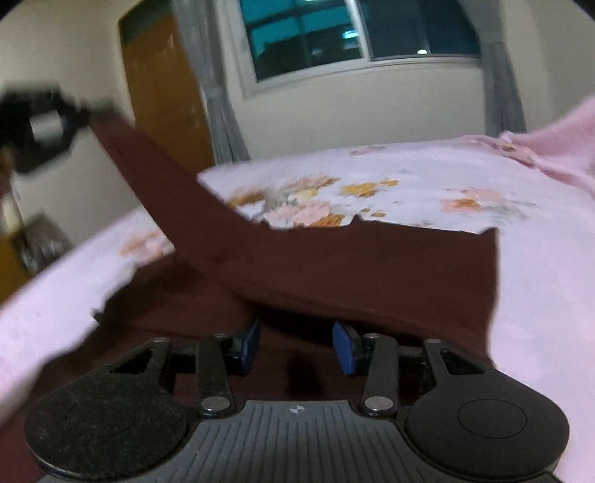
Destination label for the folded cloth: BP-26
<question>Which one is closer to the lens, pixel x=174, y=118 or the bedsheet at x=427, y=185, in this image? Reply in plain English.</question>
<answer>In this photo, of pixel x=174, y=118 and the bedsheet at x=427, y=185, the one closer to the camera is the bedsheet at x=427, y=185.</answer>
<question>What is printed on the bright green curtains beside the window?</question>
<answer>The curtains are grey, not bright green.</answer>
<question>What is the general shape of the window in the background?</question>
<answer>Roughly rectangular</answer>
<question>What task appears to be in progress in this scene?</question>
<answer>A piece of dark brown cloth appears to be being folded or spread out on a bed.</answer>
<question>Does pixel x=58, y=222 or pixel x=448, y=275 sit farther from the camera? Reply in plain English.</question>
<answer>Given pixel x=58, y=222 and pixel x=448, y=275, the farther one from the lens is pixel x=58, y=222.</answer>
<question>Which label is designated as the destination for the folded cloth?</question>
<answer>BP-26</answer>
